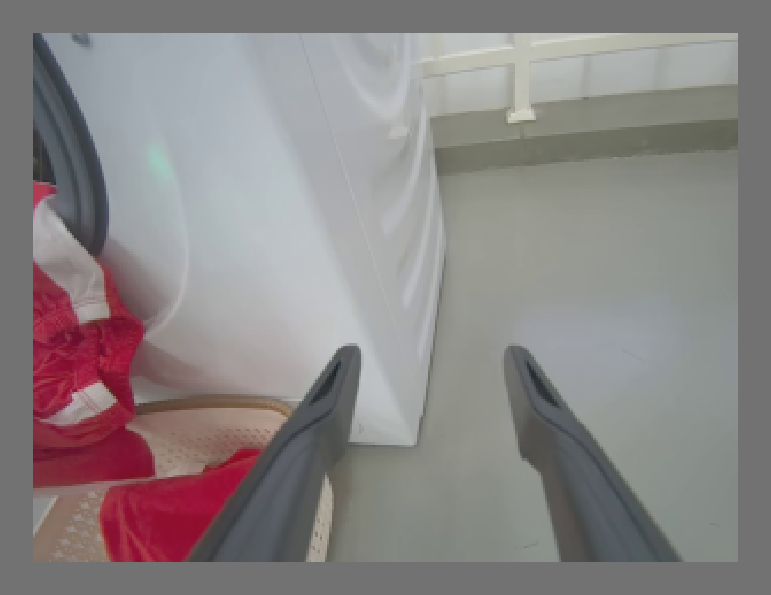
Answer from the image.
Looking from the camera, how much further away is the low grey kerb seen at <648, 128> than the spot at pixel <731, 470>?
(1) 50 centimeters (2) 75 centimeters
1
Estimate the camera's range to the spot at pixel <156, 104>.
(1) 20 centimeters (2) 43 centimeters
1
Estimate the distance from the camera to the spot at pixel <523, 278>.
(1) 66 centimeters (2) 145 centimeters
1
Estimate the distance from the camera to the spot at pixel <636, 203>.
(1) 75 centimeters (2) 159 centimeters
1
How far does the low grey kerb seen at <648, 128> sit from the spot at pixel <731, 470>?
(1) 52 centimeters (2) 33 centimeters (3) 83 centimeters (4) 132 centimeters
3
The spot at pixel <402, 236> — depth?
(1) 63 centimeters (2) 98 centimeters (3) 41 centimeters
3
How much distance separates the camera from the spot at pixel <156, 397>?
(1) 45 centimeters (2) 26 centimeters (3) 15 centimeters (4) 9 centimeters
1
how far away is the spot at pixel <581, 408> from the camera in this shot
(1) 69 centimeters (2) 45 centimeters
2
